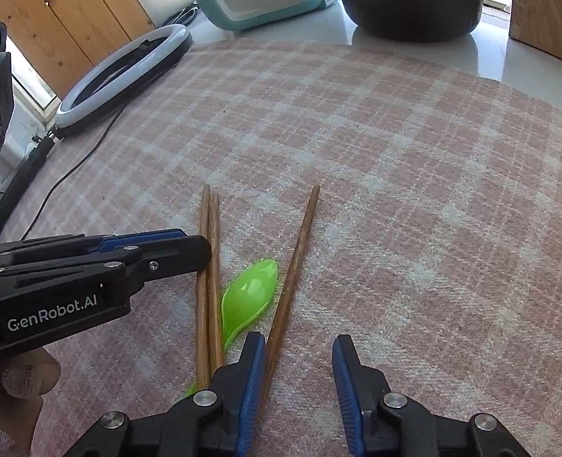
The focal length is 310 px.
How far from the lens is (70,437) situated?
0.14 metres

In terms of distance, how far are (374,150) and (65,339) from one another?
0.844 feet

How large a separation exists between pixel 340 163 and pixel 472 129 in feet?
0.31

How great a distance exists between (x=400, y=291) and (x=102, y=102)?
1.292ft

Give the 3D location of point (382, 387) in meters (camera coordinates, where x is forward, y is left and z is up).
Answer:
(0.079, -0.030, -0.047)

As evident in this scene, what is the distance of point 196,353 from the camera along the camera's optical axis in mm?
142

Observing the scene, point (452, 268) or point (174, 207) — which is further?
point (174, 207)

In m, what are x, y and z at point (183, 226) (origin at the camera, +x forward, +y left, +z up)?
(0.194, 0.064, 0.002)

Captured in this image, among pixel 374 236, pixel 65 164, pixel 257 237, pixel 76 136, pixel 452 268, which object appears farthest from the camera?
pixel 76 136

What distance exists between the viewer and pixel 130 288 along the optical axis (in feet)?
0.33

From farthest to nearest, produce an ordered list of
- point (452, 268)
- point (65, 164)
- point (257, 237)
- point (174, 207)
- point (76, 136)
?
point (76, 136)
point (65, 164)
point (174, 207)
point (257, 237)
point (452, 268)

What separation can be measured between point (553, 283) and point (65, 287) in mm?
203

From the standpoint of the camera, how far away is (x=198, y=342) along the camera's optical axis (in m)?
0.14

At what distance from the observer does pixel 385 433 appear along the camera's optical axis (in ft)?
0.20

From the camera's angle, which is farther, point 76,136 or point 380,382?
point 76,136

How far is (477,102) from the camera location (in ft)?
0.58

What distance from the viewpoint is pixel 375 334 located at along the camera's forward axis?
0.13m

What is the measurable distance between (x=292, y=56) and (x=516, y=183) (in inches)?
9.05

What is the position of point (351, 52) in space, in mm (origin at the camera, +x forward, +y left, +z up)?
(248, -63, 166)

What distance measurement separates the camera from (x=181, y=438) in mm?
57

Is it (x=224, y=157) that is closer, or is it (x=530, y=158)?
(x=530, y=158)

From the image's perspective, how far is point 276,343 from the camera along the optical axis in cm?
13.6

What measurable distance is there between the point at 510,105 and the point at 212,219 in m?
0.23
